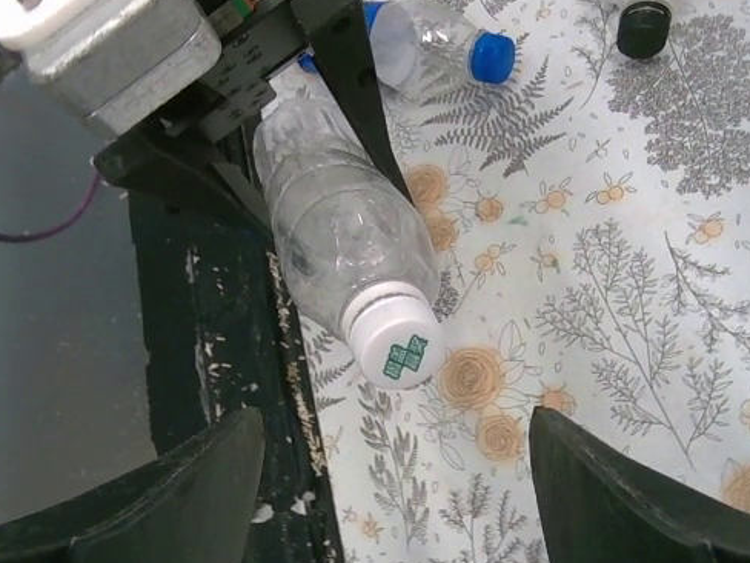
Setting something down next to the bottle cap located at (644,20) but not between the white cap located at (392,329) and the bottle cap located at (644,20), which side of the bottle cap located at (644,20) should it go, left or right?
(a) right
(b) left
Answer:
a
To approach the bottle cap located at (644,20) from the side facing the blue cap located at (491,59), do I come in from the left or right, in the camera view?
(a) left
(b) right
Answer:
a
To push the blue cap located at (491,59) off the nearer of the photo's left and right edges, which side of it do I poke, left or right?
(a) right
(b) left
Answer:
b
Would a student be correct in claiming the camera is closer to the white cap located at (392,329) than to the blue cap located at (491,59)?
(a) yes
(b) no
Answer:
a
